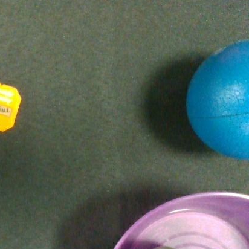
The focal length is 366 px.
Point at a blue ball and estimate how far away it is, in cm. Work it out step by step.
Pixel: (231, 100)
Opposite edges: (226, 46), (226, 155)
Apparent size = 155 − 46 = 109 px
Real size ≈ 5.6 cm
Distance = focal length × real size ÷ apparent size = 366 × 5.6 ÷ 109 = 18.8 cm
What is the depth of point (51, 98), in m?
0.230
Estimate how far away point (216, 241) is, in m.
0.226
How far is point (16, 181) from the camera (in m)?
0.230
